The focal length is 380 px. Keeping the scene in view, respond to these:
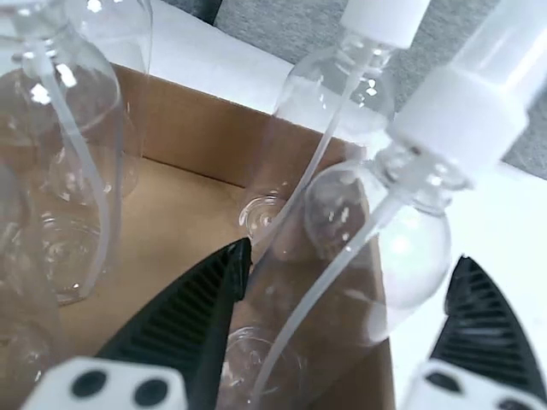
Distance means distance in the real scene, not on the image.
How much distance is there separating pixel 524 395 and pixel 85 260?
157 mm

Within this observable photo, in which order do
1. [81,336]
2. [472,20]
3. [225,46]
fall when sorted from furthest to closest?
[225,46]
[472,20]
[81,336]

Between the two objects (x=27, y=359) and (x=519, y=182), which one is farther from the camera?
(x=519, y=182)

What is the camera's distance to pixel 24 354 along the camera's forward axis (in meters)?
0.135

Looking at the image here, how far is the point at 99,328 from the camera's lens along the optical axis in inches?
5.86

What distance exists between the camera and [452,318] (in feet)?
0.309

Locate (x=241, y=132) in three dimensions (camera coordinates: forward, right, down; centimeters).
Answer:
(20.0, -2.1, -3.8)

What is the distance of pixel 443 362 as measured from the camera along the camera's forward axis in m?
0.081

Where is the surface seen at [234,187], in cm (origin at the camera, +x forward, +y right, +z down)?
(21.9, -2.7, -1.0)

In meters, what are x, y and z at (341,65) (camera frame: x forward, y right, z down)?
(0.128, 0.020, -0.047)

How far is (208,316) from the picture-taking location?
97 millimetres

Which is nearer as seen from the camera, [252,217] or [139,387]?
[139,387]

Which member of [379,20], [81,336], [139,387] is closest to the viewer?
[139,387]

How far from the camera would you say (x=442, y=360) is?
0.082 metres

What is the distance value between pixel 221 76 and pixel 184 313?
23.7 cm

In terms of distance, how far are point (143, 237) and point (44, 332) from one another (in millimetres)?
55

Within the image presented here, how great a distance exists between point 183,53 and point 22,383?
0.818 ft

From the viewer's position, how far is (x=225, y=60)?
313mm

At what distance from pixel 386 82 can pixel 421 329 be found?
4.90 inches

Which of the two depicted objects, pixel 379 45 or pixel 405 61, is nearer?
pixel 379 45

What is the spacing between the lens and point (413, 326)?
19.1 centimetres

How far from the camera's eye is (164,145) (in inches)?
8.14
